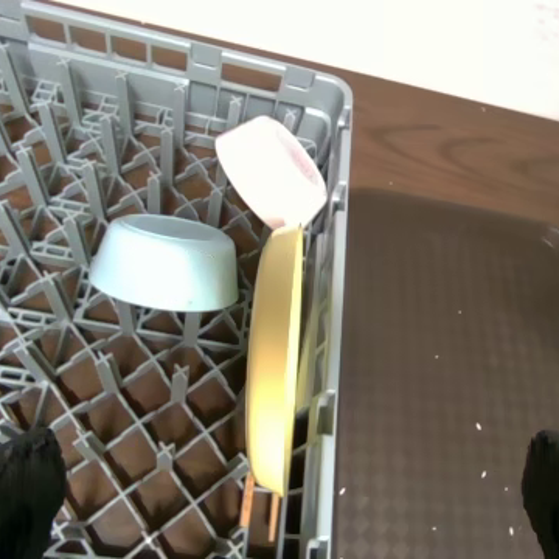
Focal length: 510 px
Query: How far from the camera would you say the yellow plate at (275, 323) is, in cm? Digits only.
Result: 27.7
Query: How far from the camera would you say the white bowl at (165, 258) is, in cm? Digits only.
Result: 35.5
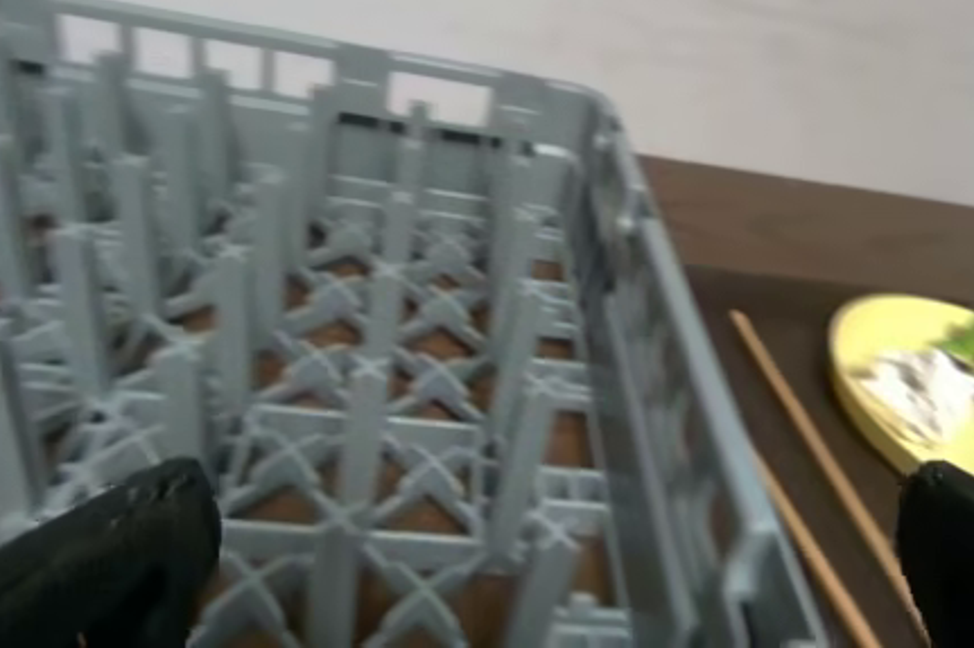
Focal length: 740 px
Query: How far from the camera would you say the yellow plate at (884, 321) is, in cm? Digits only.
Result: 44.8
